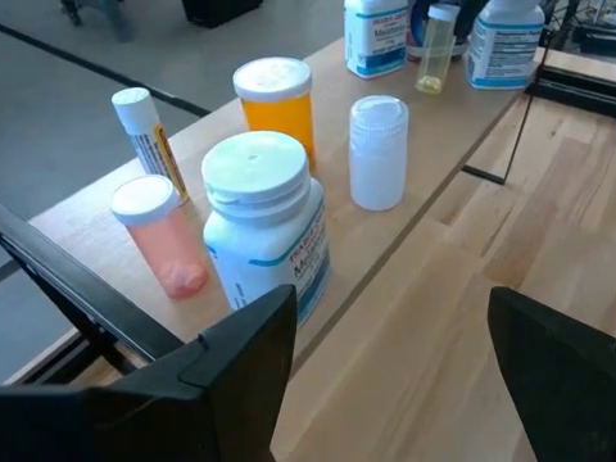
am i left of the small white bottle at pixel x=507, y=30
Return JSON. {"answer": true}
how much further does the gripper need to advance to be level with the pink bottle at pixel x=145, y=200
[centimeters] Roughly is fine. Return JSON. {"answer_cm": 7}
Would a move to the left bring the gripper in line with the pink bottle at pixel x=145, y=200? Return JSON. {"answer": true}
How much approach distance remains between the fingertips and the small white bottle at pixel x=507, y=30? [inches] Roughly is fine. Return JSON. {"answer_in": 10}
